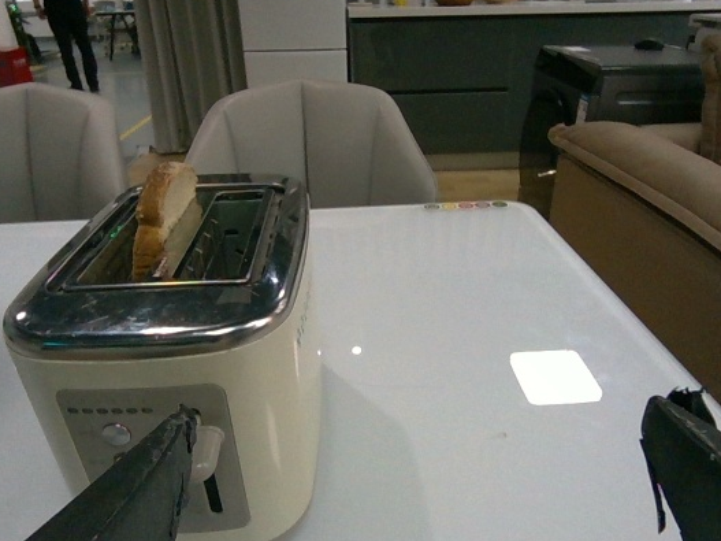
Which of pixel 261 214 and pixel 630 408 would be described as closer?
pixel 261 214

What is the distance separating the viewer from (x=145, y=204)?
32.9cm

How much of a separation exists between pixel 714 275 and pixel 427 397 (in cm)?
88.0

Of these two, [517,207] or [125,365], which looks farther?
[517,207]

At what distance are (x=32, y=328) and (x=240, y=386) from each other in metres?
0.104

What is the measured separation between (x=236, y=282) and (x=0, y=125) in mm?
1033

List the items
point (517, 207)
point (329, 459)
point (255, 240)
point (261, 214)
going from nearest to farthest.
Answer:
point (255, 240), point (261, 214), point (329, 459), point (517, 207)

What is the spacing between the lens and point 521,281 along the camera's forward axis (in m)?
0.686

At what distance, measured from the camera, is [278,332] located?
0.278 m

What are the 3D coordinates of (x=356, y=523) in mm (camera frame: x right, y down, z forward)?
(-3, 180, 379)

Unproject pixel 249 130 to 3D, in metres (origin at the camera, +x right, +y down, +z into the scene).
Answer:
(-0.214, -0.269, 1.057)

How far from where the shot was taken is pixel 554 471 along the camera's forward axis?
418 millimetres

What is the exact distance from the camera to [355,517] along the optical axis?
0.383 m

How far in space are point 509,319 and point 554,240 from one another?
23.4 cm

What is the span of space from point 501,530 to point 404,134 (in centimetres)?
79.5

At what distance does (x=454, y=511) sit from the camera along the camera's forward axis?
387 millimetres

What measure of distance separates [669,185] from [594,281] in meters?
0.741

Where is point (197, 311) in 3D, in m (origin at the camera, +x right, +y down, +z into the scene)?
(-0.080, 0.020, 0.267)

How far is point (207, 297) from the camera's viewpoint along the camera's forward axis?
10.88 inches

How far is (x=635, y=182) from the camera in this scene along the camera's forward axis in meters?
1.373

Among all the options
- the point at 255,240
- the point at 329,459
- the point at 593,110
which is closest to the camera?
the point at 255,240

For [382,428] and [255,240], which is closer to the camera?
[255,240]

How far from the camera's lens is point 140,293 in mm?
279
